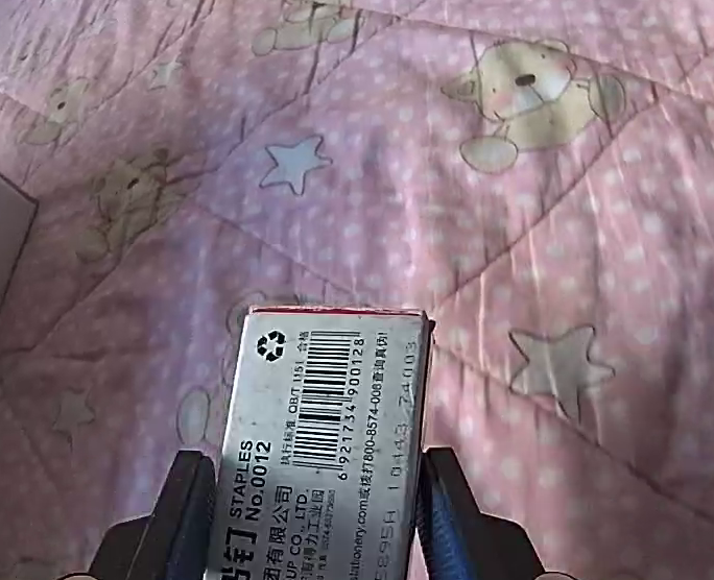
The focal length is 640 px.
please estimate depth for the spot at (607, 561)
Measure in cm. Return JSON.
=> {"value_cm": 13.3}
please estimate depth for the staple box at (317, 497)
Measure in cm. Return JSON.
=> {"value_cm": 10.8}
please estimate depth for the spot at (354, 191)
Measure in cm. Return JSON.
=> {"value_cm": 22.0}
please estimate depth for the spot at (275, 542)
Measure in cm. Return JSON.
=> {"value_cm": 10.6}
